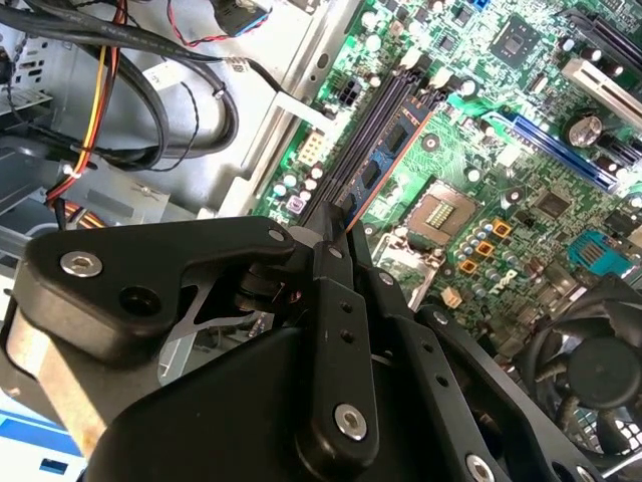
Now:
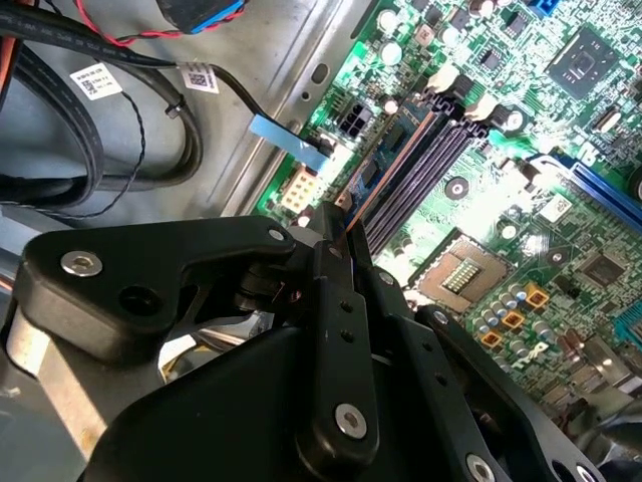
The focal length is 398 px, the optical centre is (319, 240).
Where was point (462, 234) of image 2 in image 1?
[438, 179]
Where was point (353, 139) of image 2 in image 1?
[349, 107]
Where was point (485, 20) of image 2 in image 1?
[439, 15]
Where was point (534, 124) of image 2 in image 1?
[484, 89]
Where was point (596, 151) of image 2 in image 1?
[534, 108]
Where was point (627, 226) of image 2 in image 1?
[566, 167]
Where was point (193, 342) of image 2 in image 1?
hidden
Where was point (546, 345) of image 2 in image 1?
[515, 273]
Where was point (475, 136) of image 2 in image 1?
[439, 100]
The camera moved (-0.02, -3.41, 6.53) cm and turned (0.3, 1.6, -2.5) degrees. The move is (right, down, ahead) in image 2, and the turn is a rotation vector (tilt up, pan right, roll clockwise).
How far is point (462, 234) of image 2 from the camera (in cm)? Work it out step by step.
In image 1: (438, 179)
Lens distortion: small
With the camera's turn undone = (438, 179) rotated by (-0.3, -1.6, 2.5) degrees = (428, 187)
Parallax in y = 187 − 234 = -47 px
Pixels from centre = 187 − 240 = -53 px
Depth = (focal length × move down − pixels from centre × move ahead) ÷ parallax = (398 × (-3.41) − (-53) × 6.53) ÷ (-47) = (-1357.18 − (-346.09)) ÷ (-47) = -1011.09 ÷ (-47) = 21.5 cm
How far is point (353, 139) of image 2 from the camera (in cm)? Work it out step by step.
In image 1: (349, 107)
Lens distortion: small
With the camera's turn undone = (349, 107) rotated by (-0.3, -1.6, 2.5) degrees = (344, 111)
Parallax in y = 111 − 139 = -28 px
Pixels from centre = 111 − 240 = -129 px
Depth = (focal length × move down − pixels from centre × move ahead) ÷ parallax = (398 × (-3.41) − (-129) × 6.53) ÷ (-28) = (-1357.18 − (-842.37)) ÷ (-28) = -514.81 ÷ (-28) = 18.4 cm
